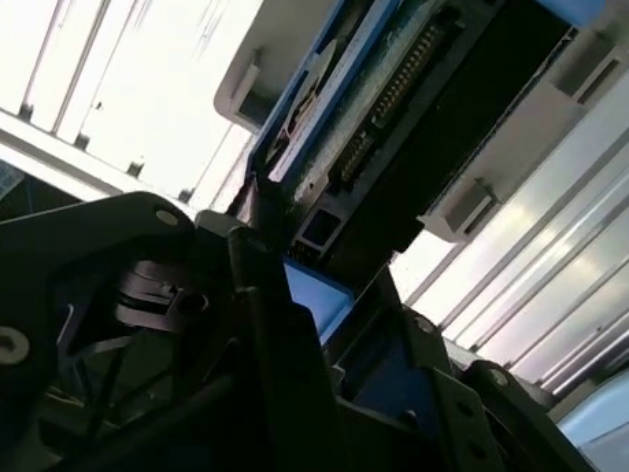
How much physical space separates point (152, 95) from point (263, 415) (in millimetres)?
321

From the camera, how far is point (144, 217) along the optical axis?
0.349 ft

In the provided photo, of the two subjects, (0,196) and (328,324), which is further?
(0,196)

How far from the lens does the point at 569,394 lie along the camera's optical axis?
486 millimetres

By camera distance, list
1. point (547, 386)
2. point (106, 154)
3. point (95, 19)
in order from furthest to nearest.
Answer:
point (547, 386) > point (106, 154) > point (95, 19)

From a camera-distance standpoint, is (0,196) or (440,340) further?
(0,196)

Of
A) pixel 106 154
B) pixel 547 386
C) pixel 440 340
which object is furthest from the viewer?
pixel 547 386

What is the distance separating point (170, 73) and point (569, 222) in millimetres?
307

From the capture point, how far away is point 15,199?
4.046ft

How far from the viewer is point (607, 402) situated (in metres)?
0.457

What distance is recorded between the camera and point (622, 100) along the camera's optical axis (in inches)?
14.82

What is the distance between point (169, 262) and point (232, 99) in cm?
24.9

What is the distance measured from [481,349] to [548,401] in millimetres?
98

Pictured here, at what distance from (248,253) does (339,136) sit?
0.128 feet

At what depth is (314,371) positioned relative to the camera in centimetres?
8.6

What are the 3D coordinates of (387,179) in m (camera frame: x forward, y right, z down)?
(0.124, 0.016, -0.013)

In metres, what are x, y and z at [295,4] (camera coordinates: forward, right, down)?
(0.326, -0.012, -0.136)

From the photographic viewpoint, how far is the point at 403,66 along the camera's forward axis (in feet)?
0.390

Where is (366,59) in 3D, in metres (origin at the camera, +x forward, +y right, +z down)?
(0.139, 0.013, -0.044)

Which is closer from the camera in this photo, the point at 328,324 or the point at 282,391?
the point at 282,391

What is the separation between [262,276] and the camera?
107 millimetres

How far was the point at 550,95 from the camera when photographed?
1.191ft

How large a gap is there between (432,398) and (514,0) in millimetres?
76
